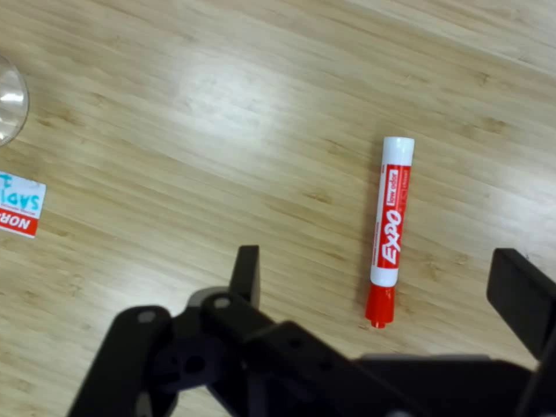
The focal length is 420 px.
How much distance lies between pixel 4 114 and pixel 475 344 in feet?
1.131

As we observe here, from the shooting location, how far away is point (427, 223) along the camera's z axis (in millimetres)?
274

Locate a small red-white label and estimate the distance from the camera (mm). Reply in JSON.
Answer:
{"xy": [5, 200], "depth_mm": 296}

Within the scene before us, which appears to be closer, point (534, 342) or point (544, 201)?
point (534, 342)

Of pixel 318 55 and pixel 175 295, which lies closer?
pixel 318 55

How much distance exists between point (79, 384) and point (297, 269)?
0.582 ft

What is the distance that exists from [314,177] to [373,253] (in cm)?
6.2

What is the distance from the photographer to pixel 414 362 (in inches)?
3.72

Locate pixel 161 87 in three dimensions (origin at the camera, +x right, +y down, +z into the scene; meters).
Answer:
(-0.075, -0.078, 0.278)

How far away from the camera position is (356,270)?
281 mm

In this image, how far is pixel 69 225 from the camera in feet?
0.965

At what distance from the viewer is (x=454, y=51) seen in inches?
10.31

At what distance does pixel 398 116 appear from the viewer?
26.8 centimetres

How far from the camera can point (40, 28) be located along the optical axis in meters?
0.280

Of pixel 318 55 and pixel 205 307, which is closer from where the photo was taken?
pixel 205 307

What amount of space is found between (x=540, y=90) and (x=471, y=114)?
4.4 cm

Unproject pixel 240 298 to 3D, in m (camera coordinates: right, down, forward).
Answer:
(-0.010, 0.025, 0.120)

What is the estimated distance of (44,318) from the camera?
0.999ft

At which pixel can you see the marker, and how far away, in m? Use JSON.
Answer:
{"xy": [390, 225], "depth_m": 0.259}
